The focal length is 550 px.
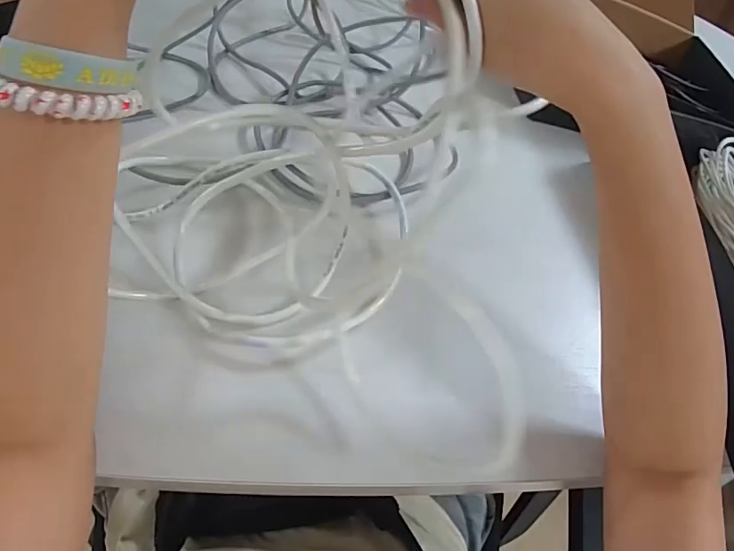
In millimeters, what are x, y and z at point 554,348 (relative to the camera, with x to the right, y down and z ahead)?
(126, 45, 349)

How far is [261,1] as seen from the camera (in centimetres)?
56.0

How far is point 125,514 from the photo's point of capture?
15.60 inches

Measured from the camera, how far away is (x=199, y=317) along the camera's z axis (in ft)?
0.975

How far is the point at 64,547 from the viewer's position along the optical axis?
18.5 cm

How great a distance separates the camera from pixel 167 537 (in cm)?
33.3

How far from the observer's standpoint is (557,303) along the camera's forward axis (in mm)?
371

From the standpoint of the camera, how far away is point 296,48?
1.608 ft

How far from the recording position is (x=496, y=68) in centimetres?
21.7

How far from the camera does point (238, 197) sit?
365 mm
